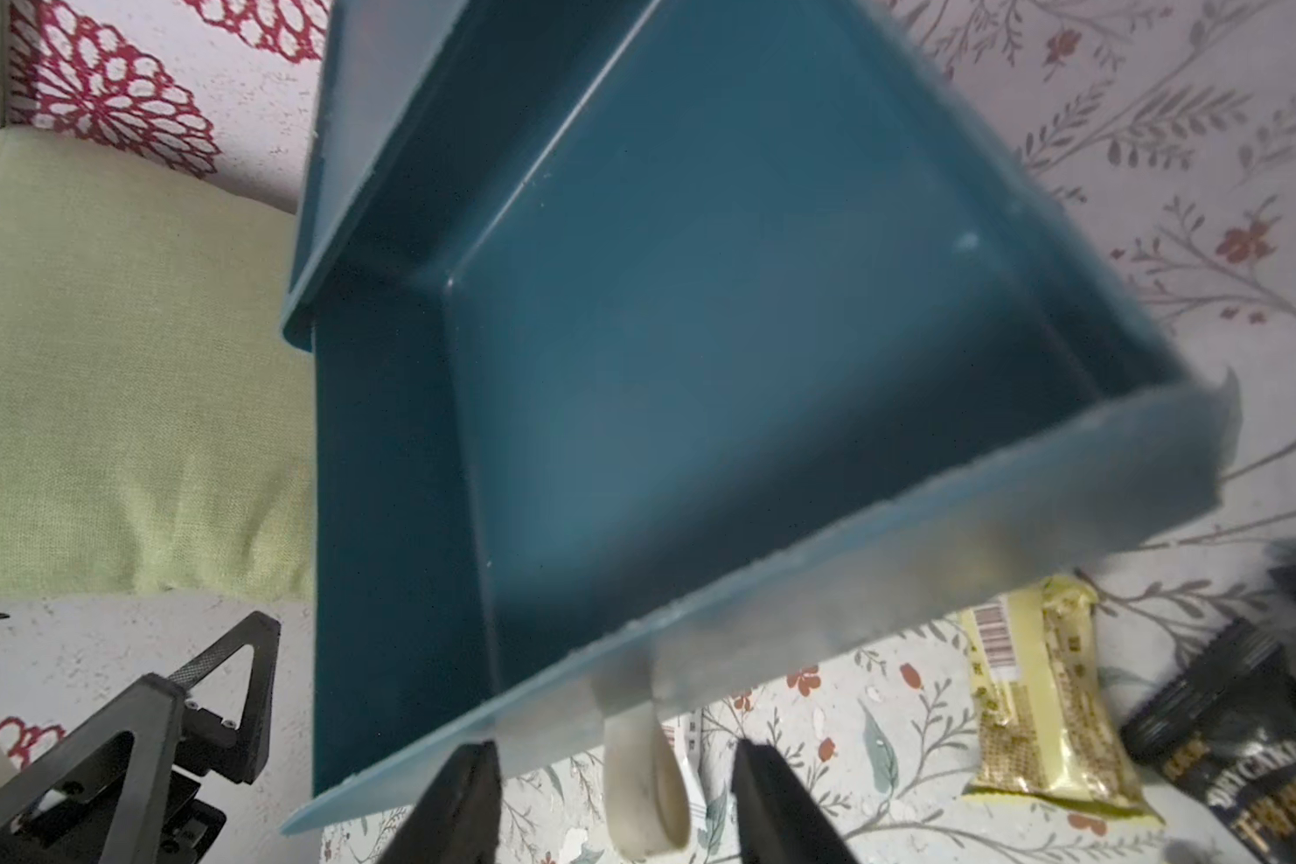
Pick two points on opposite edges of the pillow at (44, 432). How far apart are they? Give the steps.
Real size ≈ 39.2 cm
Endpoints: (35, 131), (50, 596)
Apparent size = √((50 - 35)² + (596 - 131)²) = 465 px
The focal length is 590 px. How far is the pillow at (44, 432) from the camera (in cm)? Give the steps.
Distance from the camera = focal length · real size / apparent size = 590 · 39.2 / 465 = 49.7 cm
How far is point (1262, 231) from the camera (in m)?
0.19
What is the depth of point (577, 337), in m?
0.19
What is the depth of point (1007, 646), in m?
0.20
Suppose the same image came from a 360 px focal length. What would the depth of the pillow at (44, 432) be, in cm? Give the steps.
Distance from the camera = focal length · real size / apparent size = 360 · 39.2 / 465 = 30.3 cm
